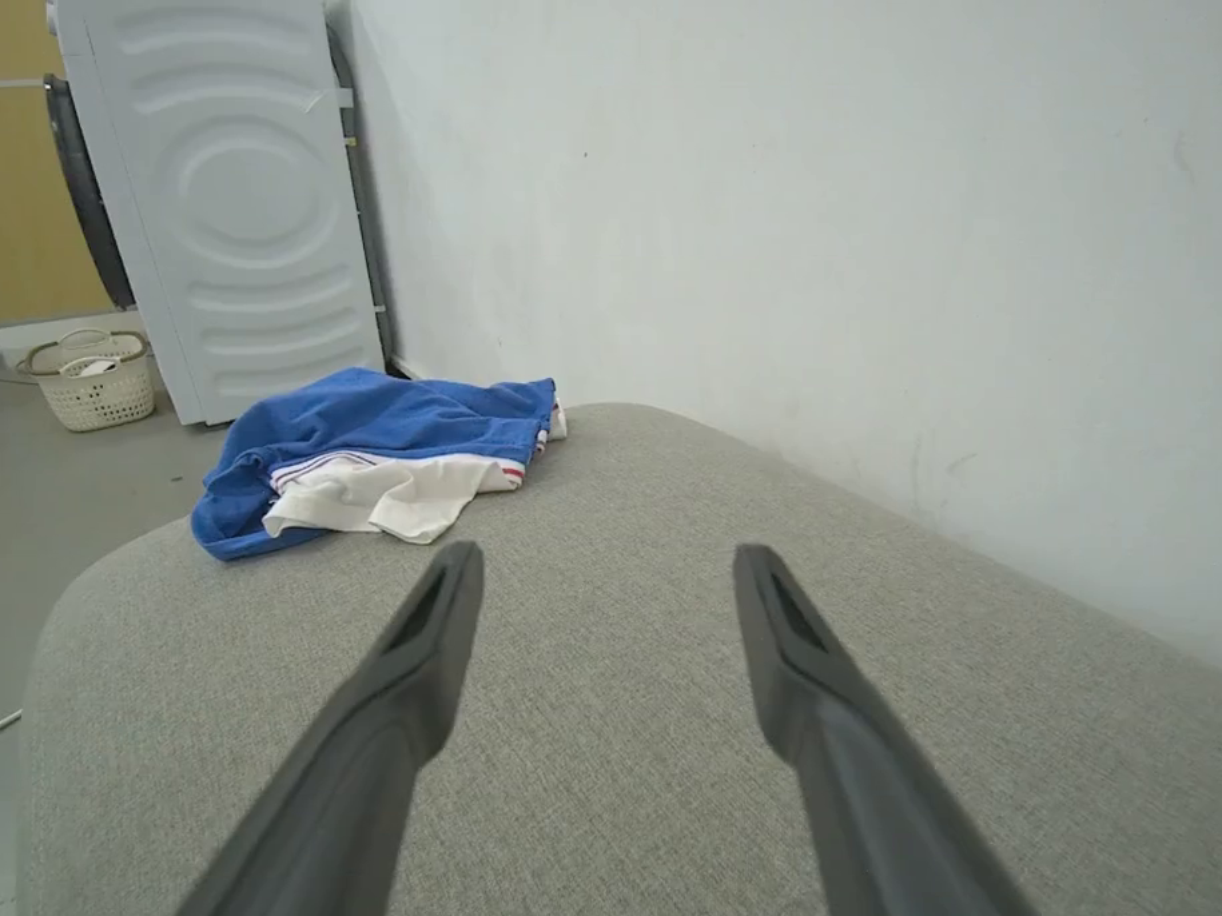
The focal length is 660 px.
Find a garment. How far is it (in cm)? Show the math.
Position in the image: (362, 451)
Endpoints: (211, 471), (544, 441)
Apparent span = sqrt((544 - 211)^2 + (471 - 441)^2) = 334 px
Physical span ≈ 22.4 cm
Distance from the camera = focal length * physical span / apparent span = 660 * 22.4 / 334 = 44.3 cm
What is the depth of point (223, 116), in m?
1.27
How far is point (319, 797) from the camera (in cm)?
6.7
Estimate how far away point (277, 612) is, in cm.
35.3
